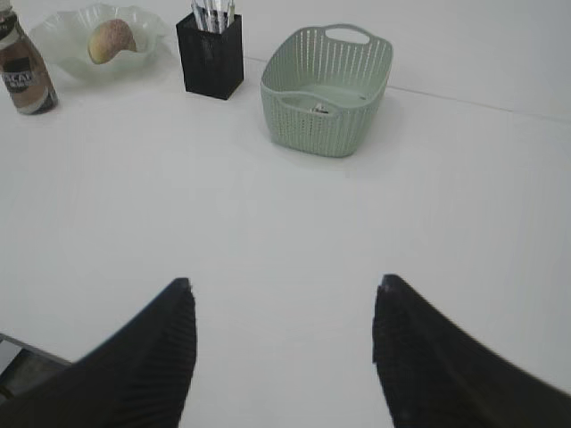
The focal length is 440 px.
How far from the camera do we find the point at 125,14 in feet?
2.621

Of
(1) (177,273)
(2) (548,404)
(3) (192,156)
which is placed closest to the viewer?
(2) (548,404)

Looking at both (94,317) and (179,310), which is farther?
(94,317)

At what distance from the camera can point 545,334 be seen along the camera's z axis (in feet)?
1.351

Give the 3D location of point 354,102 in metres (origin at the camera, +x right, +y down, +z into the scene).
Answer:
(0.106, -0.148, 0.688)

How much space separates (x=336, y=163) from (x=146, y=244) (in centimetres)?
26.1

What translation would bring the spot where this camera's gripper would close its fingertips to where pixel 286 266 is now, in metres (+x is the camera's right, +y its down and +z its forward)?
(0.001, 0.047, 0.337)

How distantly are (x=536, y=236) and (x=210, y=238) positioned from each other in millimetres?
367

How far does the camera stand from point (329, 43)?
2.232ft

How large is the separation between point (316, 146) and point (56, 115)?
1.246 feet

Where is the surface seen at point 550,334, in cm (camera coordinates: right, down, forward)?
(24.6, 12.9, 41.2)

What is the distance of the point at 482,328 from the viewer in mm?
414

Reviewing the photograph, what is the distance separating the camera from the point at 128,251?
46.3 centimetres

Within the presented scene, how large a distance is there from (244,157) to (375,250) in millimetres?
217

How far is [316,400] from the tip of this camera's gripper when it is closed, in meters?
0.281

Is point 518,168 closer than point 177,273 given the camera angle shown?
No

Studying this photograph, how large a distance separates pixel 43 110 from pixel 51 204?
20.7cm

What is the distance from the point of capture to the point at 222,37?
615mm

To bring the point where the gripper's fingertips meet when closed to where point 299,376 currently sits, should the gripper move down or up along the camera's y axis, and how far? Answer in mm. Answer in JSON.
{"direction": "down", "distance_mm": 128}

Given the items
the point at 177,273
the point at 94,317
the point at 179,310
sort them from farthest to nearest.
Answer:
1. the point at 177,273
2. the point at 94,317
3. the point at 179,310

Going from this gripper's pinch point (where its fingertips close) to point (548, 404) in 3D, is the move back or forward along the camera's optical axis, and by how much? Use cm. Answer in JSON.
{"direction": "back", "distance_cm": 5.7}

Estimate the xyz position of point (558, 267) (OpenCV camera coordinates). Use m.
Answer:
(0.288, 0.074, 0.469)

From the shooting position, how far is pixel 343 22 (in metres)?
0.908

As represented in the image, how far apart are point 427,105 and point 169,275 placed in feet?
1.551

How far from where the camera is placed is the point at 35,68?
60.9 centimetres

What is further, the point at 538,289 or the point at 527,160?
the point at 527,160

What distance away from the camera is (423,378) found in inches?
3.31
